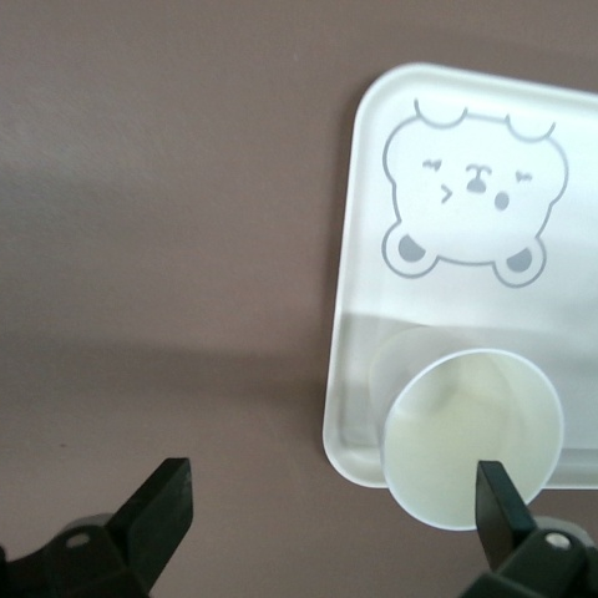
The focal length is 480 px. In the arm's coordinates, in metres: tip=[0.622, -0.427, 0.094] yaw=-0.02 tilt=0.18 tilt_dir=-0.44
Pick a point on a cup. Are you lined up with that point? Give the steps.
Cup: pixel (457, 401)
Where the gripper would land: (314, 389)
Error right in the image ≈ 0.079 m
Error up in the image ≈ -0.011 m
Image right, in the arm's axes = (cos(yaw), sin(yaw)) = (cos(-0.02), sin(-0.02)) = (1.000, -0.020)
Image up, in the arm's axes = (-sin(yaw), cos(yaw)) = (0.020, 1.000)
Move = error right · image right + error up · image up = 0.079 · (1.000, -0.020) + (-0.011) · (0.020, 1.000) = (0.079, -0.013) m
Goal = tip + move = (0.622, -0.427) + (0.079, -0.013) = (0.701, -0.440) m
Distance to move = √(0.079² + (-0.013)²) = 0.080 m
Lined up (within 0.02 m)? 0.080 ≥ 0.02, so no
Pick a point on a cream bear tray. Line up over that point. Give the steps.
Cream bear tray: pixel (543, 218)
Where the gripper would land: (314, 389)
Error right in the image ≈ 0.128 m
Error up in the image ≈ 0.090 m
Image right, in the arm's axes = (cos(yaw), sin(yaw)) = (cos(-0.02), sin(-0.02)) = (1.000, -0.020)
Image up, in the arm's axes = (-sin(yaw), cos(yaw)) = (0.020, 1.000)
Move = error right · image right + error up · image up = 0.128 · (1.000, -0.020) + 0.090 · (0.020, 1.000) = (0.130, 0.087) m
Goal = tip + move = (0.622, -0.427) + (0.130, 0.087) = (0.752, -0.340) m
Distance to move = √(0.130² + 0.087²) = 0.156 m
Lined up before moving (within 0.02 m)? 0.156 ≥ 0.02, so no
